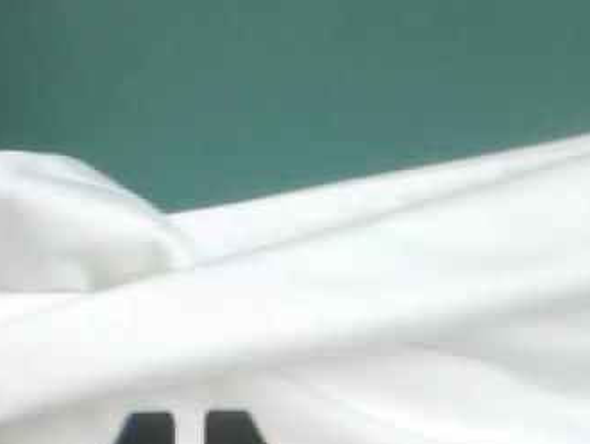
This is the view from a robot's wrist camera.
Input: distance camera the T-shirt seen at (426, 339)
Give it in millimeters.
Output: It's roughly 301 mm from the lens.
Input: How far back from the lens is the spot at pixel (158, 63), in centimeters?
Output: Approximately 31.0 cm.
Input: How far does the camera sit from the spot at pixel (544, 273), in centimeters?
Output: Approximately 31.0 cm.
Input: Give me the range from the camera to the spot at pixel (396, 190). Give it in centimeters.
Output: 31.7 cm from the camera.
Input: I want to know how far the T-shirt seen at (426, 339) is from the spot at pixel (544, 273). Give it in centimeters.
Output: Best guess: 4.6 cm.
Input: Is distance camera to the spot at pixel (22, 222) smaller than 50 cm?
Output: yes
